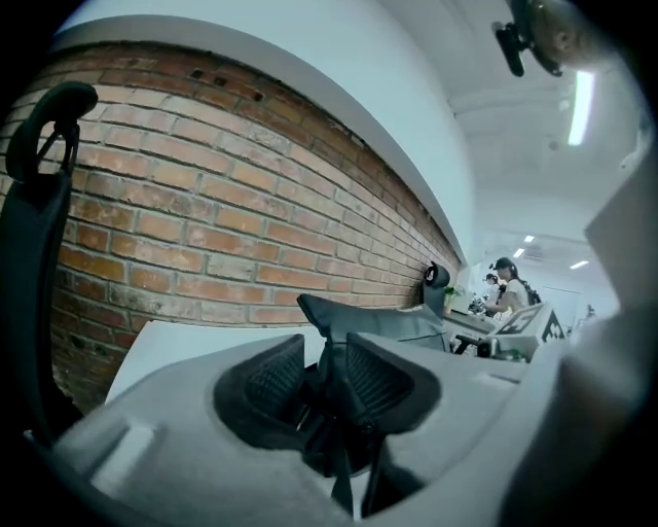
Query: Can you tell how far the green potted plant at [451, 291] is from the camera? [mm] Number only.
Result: 1264
